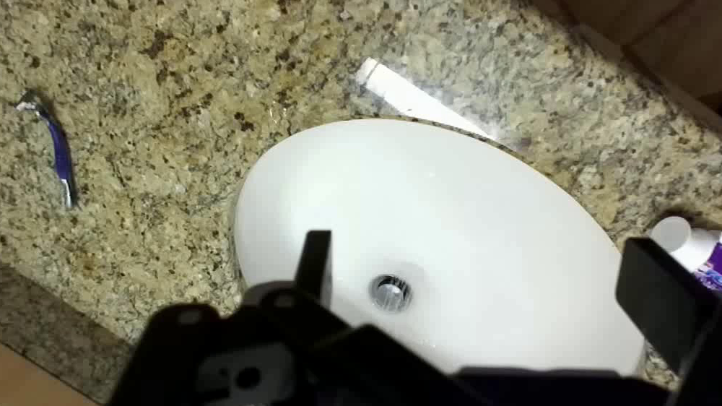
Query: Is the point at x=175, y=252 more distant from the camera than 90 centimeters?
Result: no
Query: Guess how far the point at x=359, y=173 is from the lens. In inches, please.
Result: 19 inches
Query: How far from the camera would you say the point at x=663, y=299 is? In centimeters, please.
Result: 13 centimeters
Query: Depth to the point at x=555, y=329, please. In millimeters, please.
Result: 484 millimeters
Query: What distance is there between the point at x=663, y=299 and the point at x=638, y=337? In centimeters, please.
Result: 38 centimeters
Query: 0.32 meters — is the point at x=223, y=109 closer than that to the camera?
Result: no
